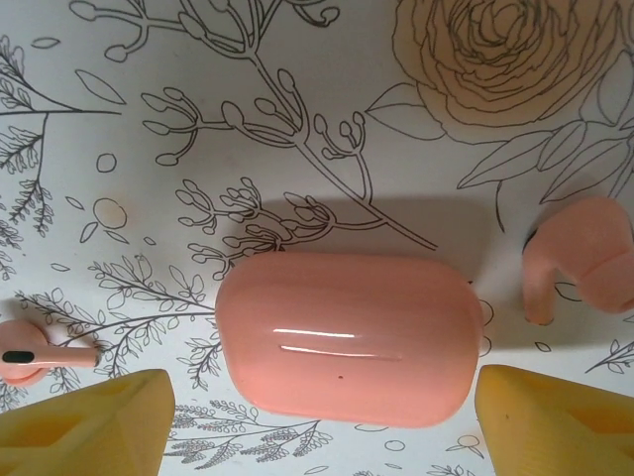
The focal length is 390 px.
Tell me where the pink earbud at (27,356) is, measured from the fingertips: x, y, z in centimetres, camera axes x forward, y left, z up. [1.8, 8.6, 0.1]
